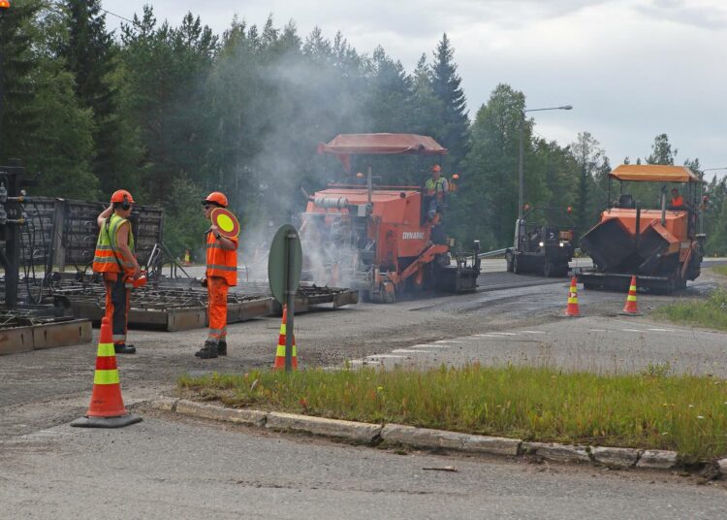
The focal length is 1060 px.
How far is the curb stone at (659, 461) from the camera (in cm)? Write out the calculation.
Opposite edges: (638, 460), (677, 460)
Physical span ≈ 25.6 cm
Span in pixels = 677 − 638 = 39 px
Distance from the camera = focal length × physical span / span in pixels = 1060 × 25.6 / 39 = 695.8 cm
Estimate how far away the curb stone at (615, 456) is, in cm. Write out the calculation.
Opposite edges: (590, 453), (640, 456)
Physical span ≈ 32.5 cm
Span in pixels = √((640 − 590)² + (456 − 453)²) = 50 px
Distance from the camera = focal length × physical span / span in pixels = 1060 × 32.5 / 50 = 689.0 cm
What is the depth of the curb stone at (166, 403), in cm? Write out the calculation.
Opposite edges: (151, 401), (176, 405)
Physical span ≈ 21.1 cm
Span in pixels = √((176 − 151)² + (405 − 401)²) = 25 px
Distance from the camera = focal length × physical span / span in pixels = 1060 × 21.1 / 25 = 894.6 cm
